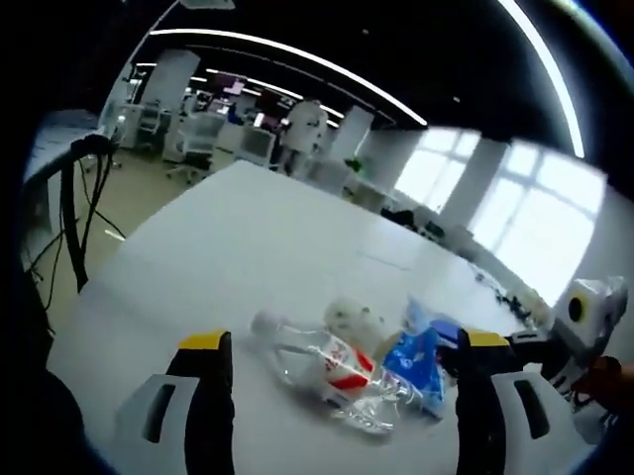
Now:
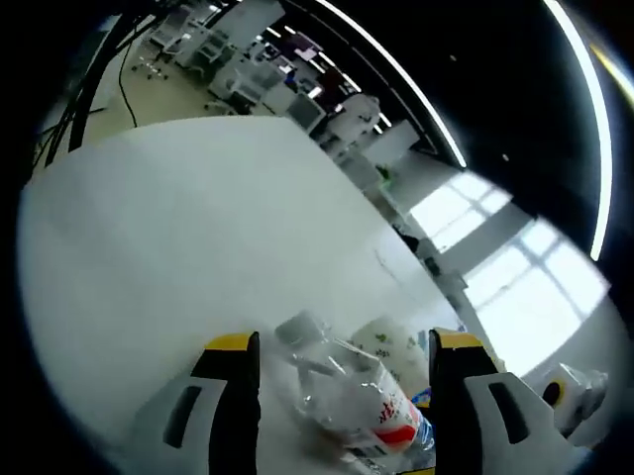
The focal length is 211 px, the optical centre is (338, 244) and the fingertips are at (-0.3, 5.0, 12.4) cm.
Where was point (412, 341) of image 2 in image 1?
[367, 311]
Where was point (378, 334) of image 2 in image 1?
[336, 313]
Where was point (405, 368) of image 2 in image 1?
[363, 332]
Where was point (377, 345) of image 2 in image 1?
[338, 321]
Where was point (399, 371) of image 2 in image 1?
[357, 336]
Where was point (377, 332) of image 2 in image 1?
[335, 312]
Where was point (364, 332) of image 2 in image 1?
[328, 313]
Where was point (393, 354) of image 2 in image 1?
[350, 325]
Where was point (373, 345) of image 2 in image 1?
[336, 322]
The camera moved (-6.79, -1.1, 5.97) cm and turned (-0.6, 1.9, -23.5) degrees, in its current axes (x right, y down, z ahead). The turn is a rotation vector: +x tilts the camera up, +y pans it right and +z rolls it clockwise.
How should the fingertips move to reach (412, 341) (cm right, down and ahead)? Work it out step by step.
Same point in image 1: (367, 311)
Lens distortion: too large to triangulate
Depth by eye ≈ 16.7 cm
Right of the camera ≈ 6.7 cm
Down from the camera ≈ 8.8 cm
From the fingertips = (right, down, depth) − fingertips = (6.7, 8.8, 16.7) − (-0.3, 5.0, 12.4) = (7.0, 3.8, 4.3) cm
Is that point where the fingertips would close? no
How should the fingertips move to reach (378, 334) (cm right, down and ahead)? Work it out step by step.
Same point in image 1: (336, 313)
Lens distortion: small
With the camera's turn undone = (336, 313) rotated by (0.6, -1.9, 23.5) degrees = (302, 303)
Shift in x = 302 − 378 = -76 px
Pixels from centre = 302 − 338 = -36 px
Depth = (focal length × move right − pixels from centre × move ahead) / shift = (211 × (-6.79) − (-36) × 5.97) / (-76) = (-1432.69 − (-214.92)) / (-76) = -1217.77 / (-76) = 16.0 cm
Right of the camera ≈ 3.3 cm
Down from the camera ≈ 7.5 cm
From the fingertips = (right, down, depth) − fingertips = (3.3, 7.5, 16.0) − (-0.3, 5.0, 12.4) = (3.6, 2.5, 3.6) cm
Is that point where the fingertips would close? no
